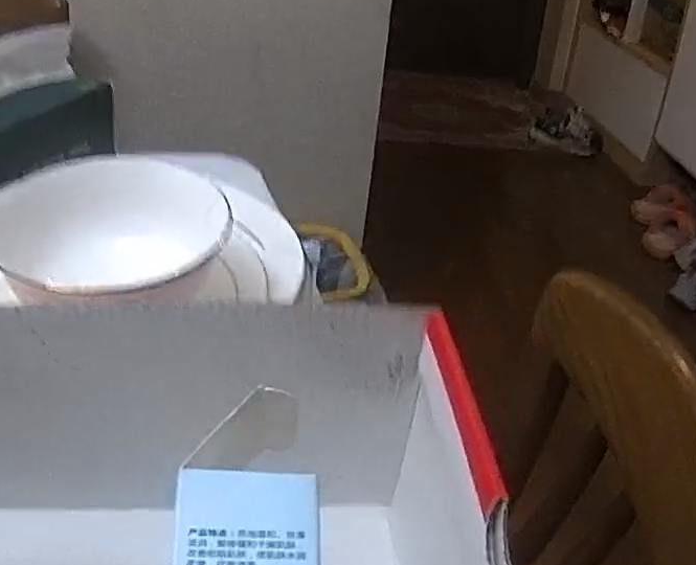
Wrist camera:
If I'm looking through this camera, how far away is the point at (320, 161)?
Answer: It's 1.36 m away.
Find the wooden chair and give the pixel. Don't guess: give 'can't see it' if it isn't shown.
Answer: (665, 456)
